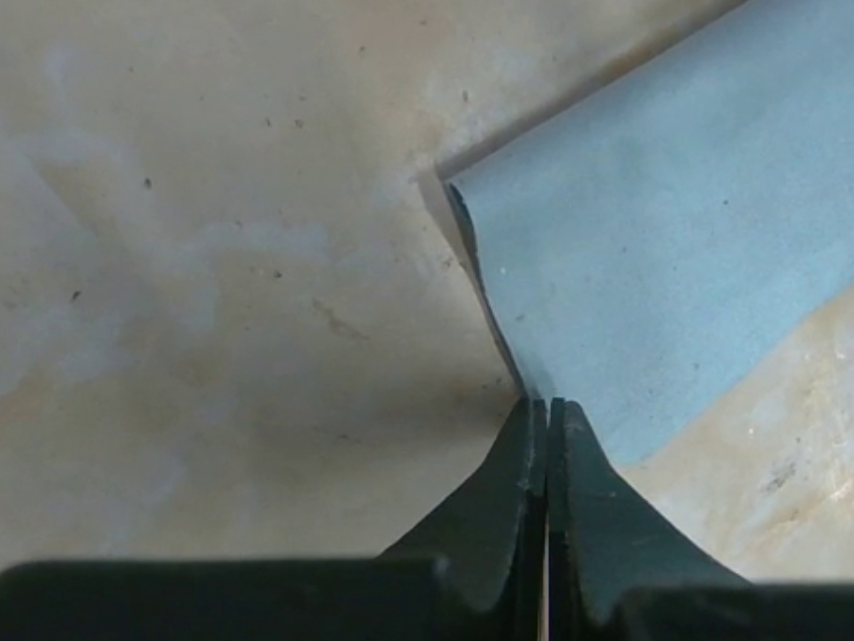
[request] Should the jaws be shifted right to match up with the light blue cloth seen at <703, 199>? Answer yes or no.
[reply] Yes
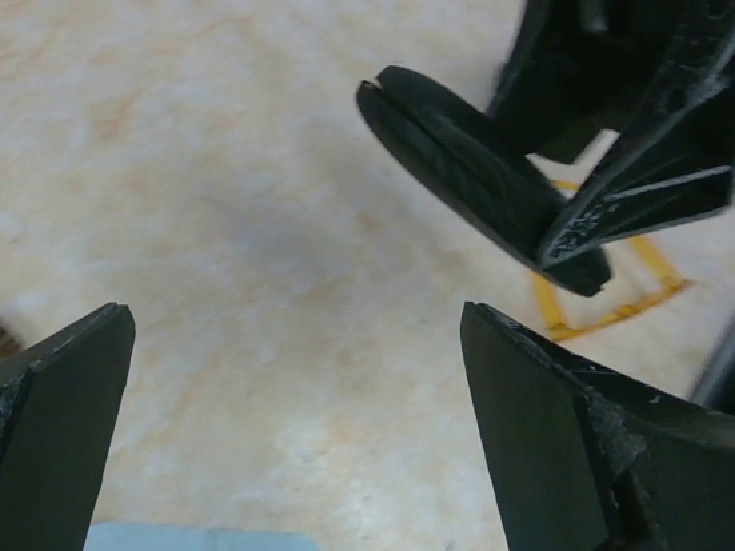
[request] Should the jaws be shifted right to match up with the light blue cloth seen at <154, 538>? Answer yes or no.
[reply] No
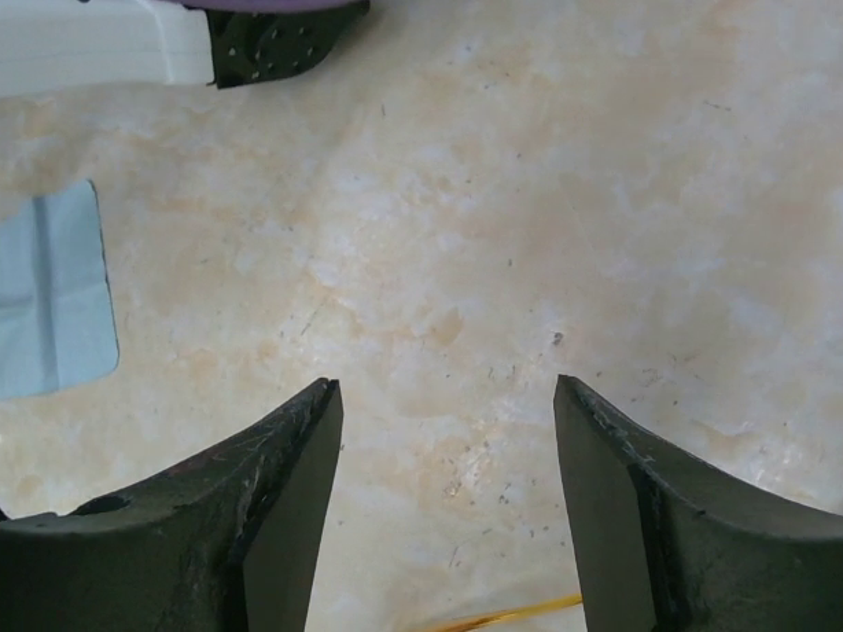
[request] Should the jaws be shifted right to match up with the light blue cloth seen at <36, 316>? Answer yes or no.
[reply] No
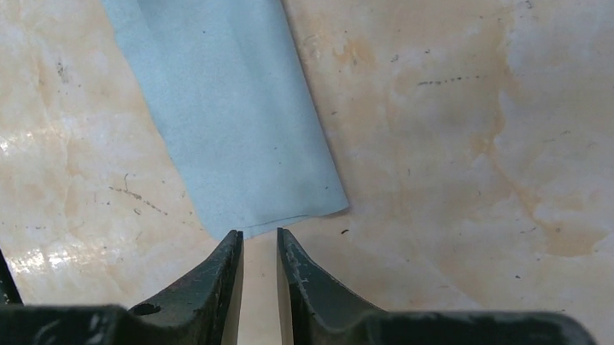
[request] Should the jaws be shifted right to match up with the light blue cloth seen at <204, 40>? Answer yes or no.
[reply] No
